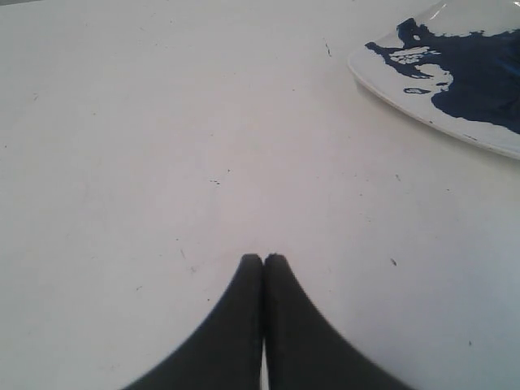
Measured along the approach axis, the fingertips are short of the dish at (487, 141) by 0.188 m.
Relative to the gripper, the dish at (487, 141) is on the right.
